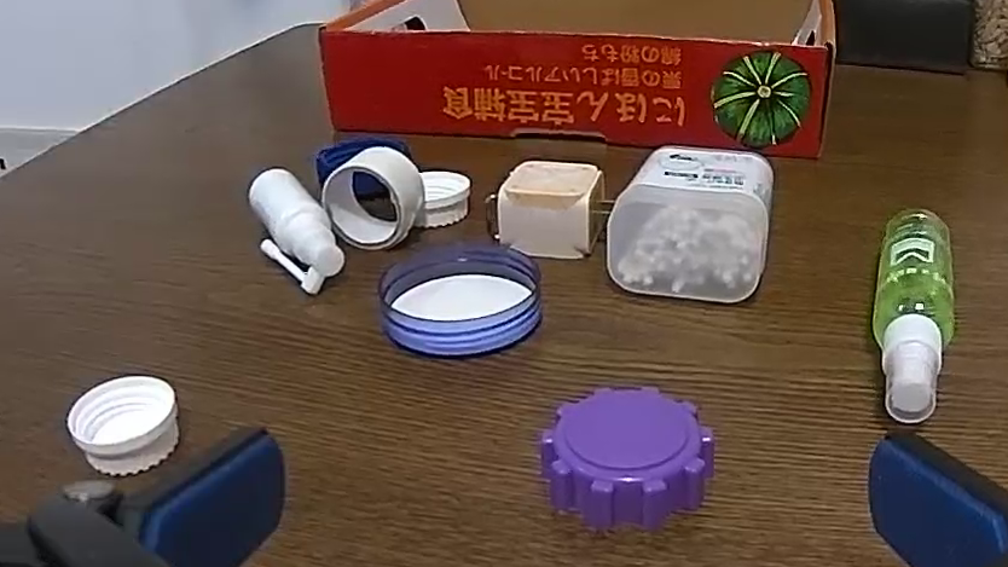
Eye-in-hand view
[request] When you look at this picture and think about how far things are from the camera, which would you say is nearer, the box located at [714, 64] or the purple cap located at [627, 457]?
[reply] The purple cap.
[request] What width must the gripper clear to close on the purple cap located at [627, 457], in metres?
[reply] Approximately 0.053 m.
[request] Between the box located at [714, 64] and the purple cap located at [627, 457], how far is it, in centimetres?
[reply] Approximately 31.0 cm.
